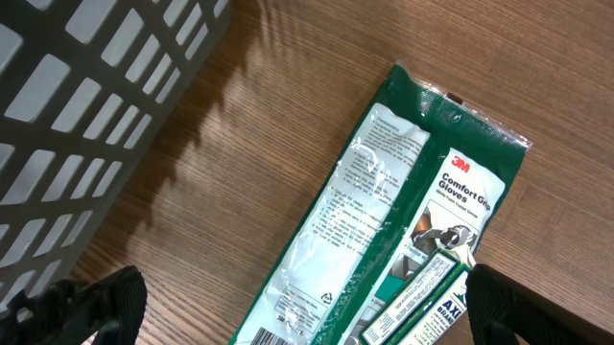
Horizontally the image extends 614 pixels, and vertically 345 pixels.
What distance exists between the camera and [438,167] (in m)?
0.245

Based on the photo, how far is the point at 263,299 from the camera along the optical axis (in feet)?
0.756

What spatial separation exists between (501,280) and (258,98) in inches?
8.85

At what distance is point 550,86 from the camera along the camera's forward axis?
27.4cm

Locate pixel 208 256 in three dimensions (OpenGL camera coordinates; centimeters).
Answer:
(-8.0, -6.7, -24.9)

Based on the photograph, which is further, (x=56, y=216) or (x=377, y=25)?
(x=377, y=25)

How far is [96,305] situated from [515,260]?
29.3cm

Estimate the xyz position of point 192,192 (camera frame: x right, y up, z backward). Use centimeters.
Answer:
(-9.4, -1.6, -25.3)

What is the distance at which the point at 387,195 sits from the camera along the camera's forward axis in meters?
0.241

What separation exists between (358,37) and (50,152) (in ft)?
0.772

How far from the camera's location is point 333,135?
26.2 cm

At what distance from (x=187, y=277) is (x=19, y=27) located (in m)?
0.198

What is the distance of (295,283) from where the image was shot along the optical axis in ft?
0.760

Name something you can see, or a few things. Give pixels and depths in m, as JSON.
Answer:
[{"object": "pack", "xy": [384, 220], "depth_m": 0.237}]

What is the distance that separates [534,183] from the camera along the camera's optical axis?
0.265m

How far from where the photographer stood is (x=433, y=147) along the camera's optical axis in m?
0.248

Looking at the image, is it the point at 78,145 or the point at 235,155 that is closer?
the point at 78,145

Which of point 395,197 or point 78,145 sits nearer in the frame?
point 78,145
